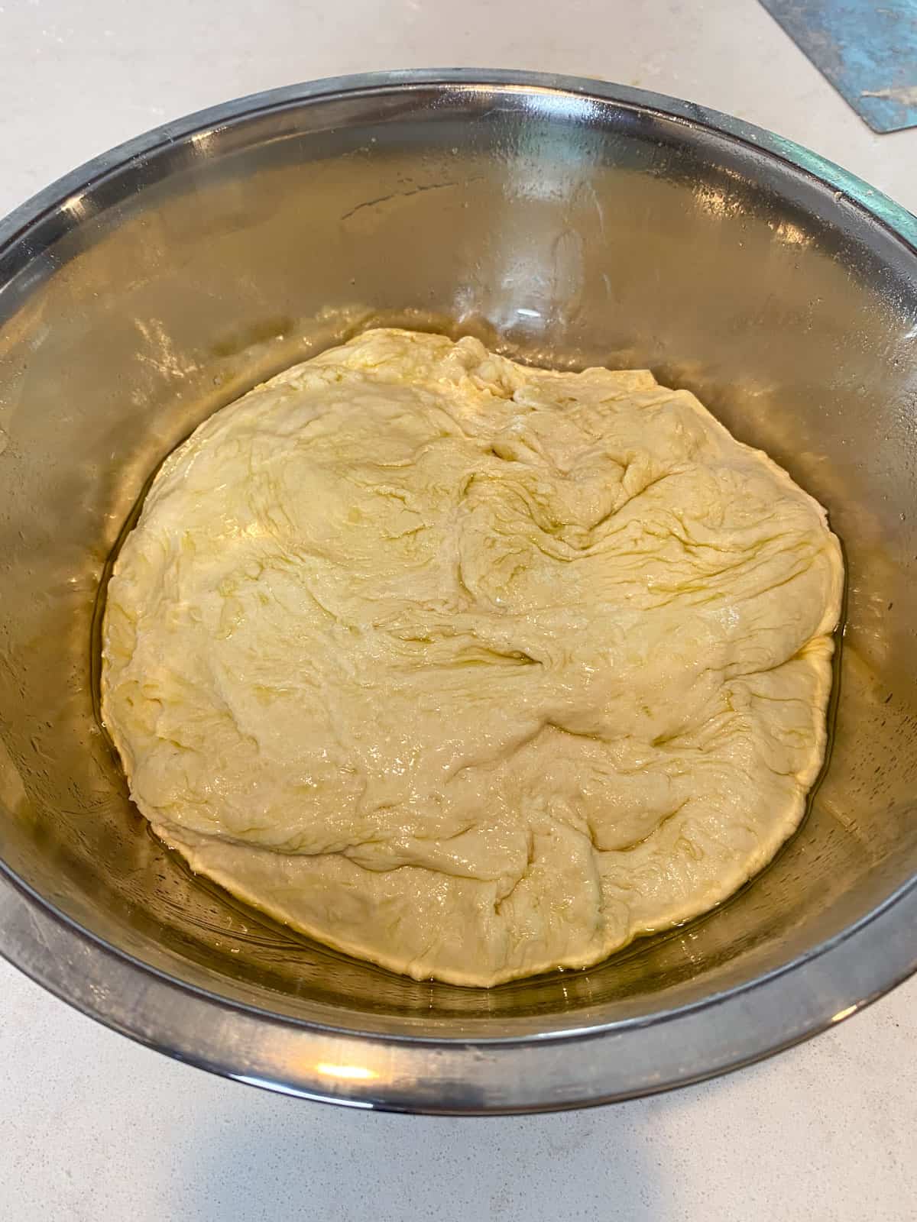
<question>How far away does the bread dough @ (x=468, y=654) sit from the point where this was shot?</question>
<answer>0.322 metres</answer>
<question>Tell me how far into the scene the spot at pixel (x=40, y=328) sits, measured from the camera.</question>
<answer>0.323 metres</answer>
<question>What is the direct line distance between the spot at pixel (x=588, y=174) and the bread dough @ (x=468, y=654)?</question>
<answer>0.175 metres</answer>
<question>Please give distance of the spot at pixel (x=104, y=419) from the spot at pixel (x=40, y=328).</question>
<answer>0.040 metres</answer>
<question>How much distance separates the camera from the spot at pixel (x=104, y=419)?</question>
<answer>0.355 metres</answer>
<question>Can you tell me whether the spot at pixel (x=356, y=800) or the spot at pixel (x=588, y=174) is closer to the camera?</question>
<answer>the spot at pixel (x=356, y=800)</answer>
